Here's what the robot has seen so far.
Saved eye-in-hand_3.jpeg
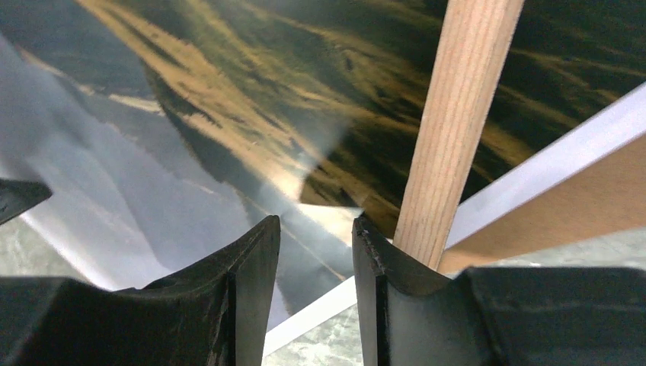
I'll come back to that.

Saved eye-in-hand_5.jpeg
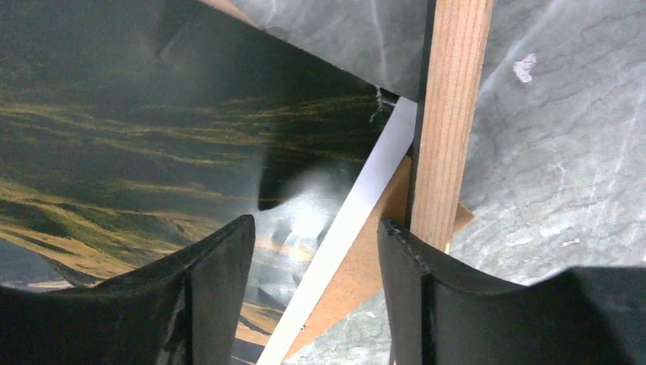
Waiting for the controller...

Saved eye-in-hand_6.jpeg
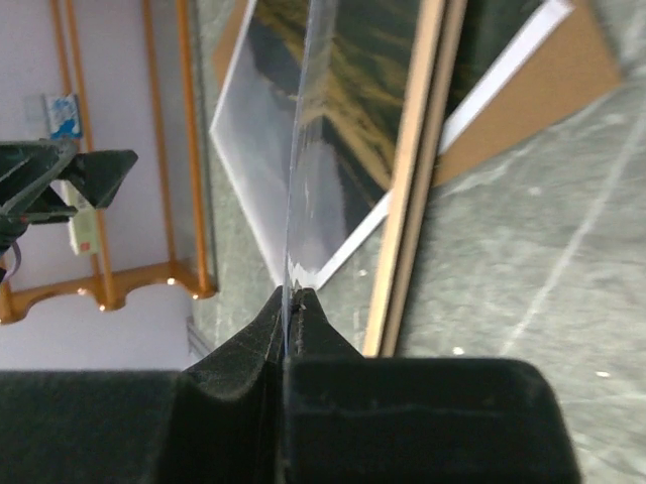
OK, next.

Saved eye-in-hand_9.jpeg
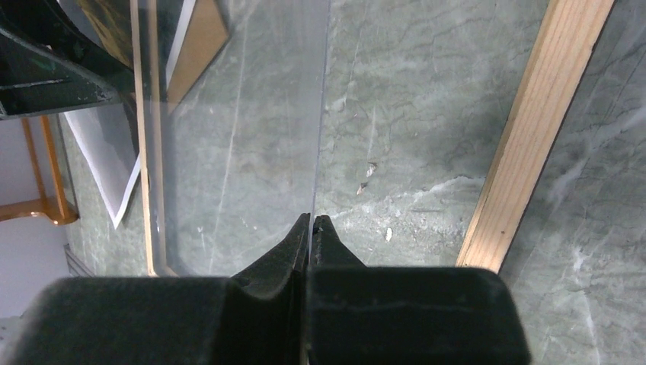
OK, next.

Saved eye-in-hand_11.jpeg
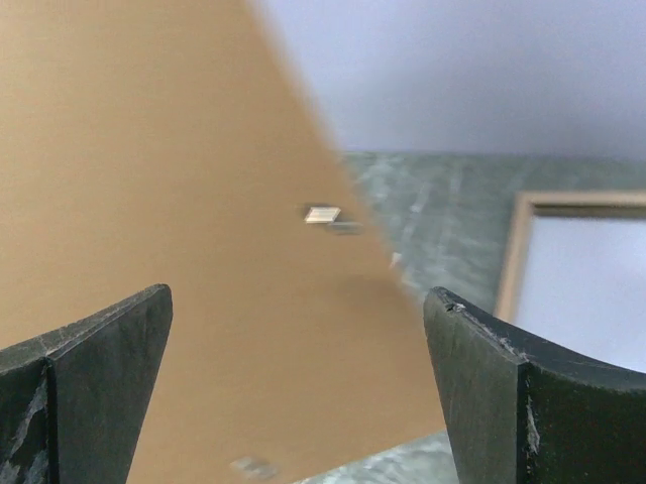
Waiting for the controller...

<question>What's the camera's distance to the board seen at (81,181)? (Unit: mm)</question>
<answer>208 mm.</answer>
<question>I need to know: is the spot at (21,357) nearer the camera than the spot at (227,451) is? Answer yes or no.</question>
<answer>Yes.</answer>
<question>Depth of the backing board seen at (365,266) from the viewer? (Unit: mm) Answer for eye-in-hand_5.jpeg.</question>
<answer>164 mm.</answer>
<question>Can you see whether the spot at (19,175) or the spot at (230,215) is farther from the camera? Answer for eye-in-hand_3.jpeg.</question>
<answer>The spot at (19,175).</answer>
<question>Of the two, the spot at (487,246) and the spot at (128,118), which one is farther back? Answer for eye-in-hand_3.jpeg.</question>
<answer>The spot at (128,118).</answer>
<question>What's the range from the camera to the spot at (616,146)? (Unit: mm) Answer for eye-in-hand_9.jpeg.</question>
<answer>124 mm.</answer>
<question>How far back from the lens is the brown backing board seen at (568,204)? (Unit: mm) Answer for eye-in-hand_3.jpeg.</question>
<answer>118 mm.</answer>
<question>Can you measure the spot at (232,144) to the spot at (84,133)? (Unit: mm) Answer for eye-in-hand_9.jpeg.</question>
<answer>385 mm.</answer>
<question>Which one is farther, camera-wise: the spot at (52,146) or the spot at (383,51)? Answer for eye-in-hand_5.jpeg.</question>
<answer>The spot at (52,146).</answer>
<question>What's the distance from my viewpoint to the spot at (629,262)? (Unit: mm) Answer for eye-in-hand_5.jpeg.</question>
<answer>146 mm.</answer>
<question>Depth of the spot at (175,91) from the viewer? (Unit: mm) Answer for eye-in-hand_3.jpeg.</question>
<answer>162 mm.</answer>
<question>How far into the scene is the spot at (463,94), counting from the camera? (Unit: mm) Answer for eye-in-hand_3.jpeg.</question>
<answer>97 mm.</answer>
